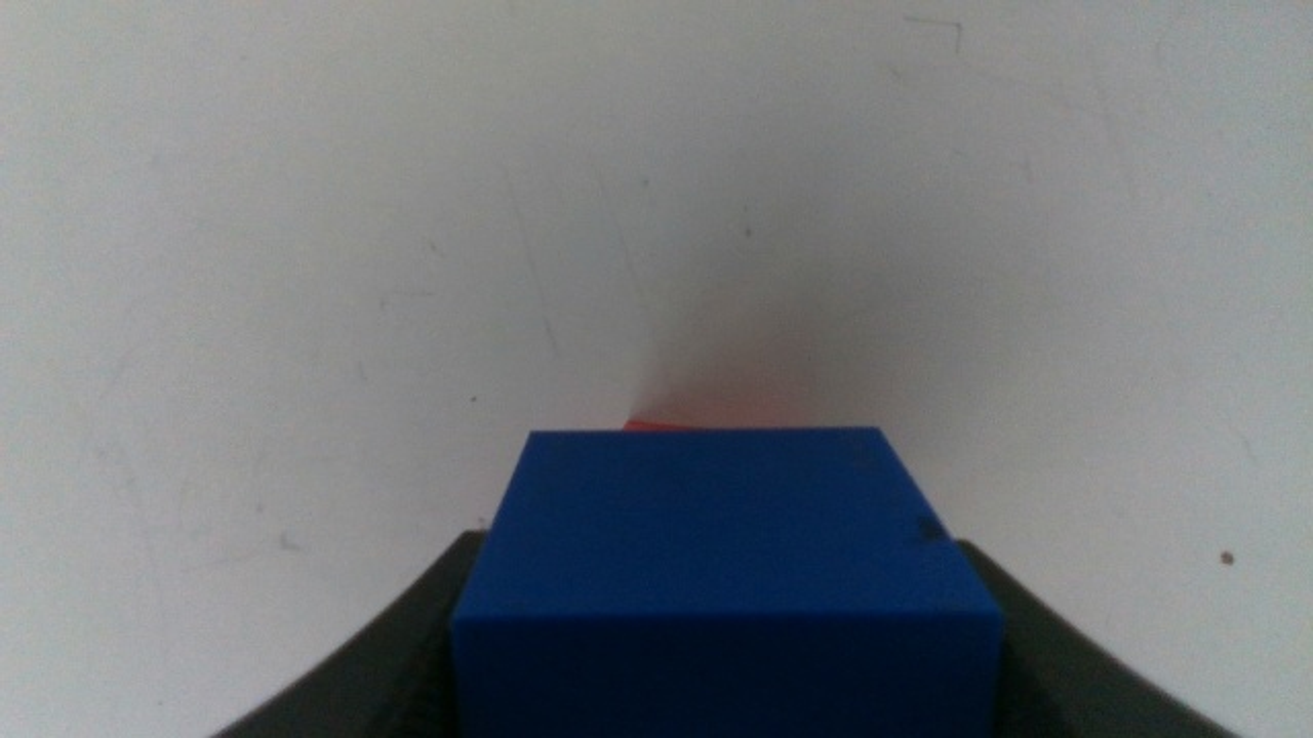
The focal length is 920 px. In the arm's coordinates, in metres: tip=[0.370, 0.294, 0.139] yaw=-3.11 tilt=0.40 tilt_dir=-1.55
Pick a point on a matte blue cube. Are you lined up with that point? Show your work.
Matte blue cube: pixel (727, 591)
Where the gripper would land: (700, 623)
Error right in the image ≈ 0.003 m
Error up in the image ≈ 0.006 m
Image right, in the arm's axes = (cos(yaw), sin(yaw)) = (cos(-3.11), sin(-3.11)) = (-1.000, -0.032)
Image up, in the arm's axes = (-sin(yaw), cos(yaw)) = (0.032, -1.000)
Move = error right × image right + error up × image up = 0.003 × (-1.000, -0.032) + 0.006 × (0.032, -1.000) = (-0.003, -0.006) m
Goal = tip + move = (0.370, 0.294) + (-0.003, -0.006) = (0.367, 0.288) m
Distance to move = √((-0.003)² + (-0.006)²) = 0.007 m
Lined up (within 0.02 m)? 0.007 < 0.02, so yes
